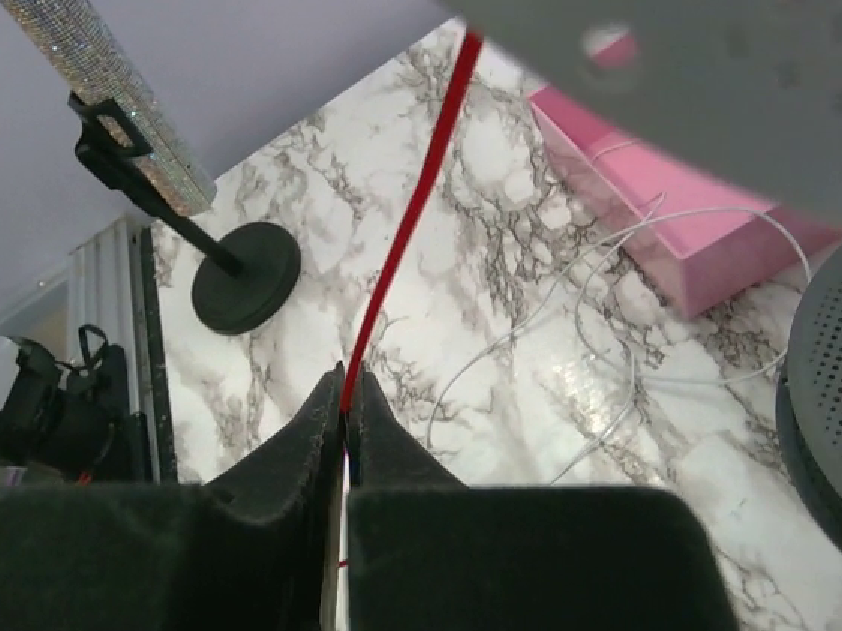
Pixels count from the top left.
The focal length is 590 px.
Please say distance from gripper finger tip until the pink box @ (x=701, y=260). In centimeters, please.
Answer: The gap is 23.9 centimeters.
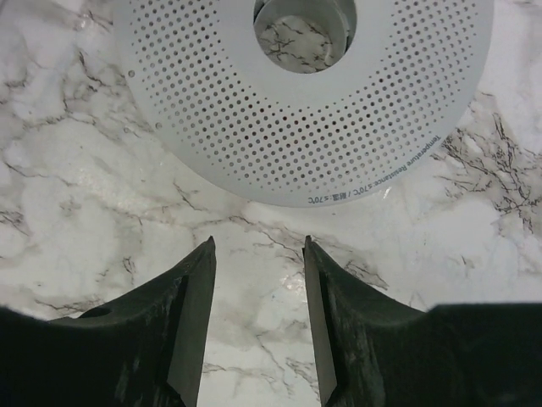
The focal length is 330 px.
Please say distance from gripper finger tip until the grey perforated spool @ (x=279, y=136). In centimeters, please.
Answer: The gap is 6.6 centimeters.
